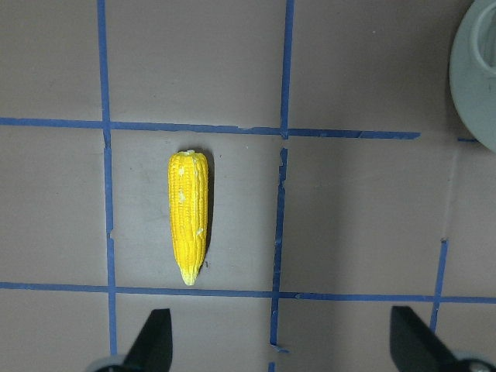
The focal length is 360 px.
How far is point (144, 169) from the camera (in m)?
0.490
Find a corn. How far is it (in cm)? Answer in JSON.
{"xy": [188, 167], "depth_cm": 44.3}
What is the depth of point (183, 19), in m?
0.452
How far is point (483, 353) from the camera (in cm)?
54.9
